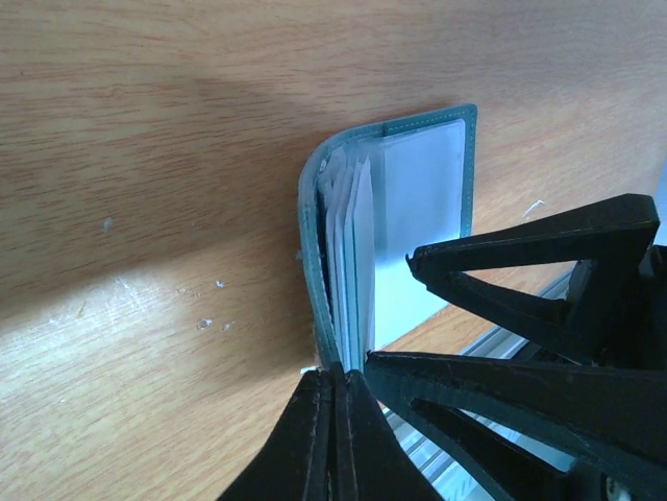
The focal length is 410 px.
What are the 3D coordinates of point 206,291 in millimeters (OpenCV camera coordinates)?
(-40, 14, 134)

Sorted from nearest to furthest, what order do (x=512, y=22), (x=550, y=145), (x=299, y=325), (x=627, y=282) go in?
(x=627, y=282) < (x=299, y=325) < (x=512, y=22) < (x=550, y=145)

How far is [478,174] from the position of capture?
0.223 metres

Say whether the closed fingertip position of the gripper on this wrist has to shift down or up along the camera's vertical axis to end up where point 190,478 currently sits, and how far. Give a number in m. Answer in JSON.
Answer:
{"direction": "down", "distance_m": 0.053}

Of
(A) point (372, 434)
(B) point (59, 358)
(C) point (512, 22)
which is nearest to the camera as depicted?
(A) point (372, 434)

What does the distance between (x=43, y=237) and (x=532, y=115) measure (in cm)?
25.2

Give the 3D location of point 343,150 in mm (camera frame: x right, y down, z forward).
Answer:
(5, -35, 148)

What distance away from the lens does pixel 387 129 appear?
0.532 feet

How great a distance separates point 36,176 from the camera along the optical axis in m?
0.095

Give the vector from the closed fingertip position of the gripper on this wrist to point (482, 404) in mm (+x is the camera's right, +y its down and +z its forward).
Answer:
(35, 3, 1)

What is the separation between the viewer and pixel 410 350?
0.230m

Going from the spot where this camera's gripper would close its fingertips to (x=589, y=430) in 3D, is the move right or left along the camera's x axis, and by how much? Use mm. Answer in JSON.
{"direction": "right", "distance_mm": 51}

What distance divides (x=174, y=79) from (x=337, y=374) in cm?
8.6

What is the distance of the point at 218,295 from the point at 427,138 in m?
0.107

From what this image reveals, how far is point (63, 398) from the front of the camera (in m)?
0.113

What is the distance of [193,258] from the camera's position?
127 mm

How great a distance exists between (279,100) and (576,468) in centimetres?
13.6

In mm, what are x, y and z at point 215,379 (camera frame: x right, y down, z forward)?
(-41, 47, 146)

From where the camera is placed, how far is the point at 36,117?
9.1 cm

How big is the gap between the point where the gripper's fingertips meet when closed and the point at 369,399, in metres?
0.021

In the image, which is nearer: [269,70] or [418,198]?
[269,70]

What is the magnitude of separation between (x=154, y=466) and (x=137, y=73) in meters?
0.126

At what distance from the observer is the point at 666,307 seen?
117 millimetres

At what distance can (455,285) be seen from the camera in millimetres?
159

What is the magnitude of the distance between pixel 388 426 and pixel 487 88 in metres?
0.189

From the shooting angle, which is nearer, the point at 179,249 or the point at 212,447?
the point at 179,249
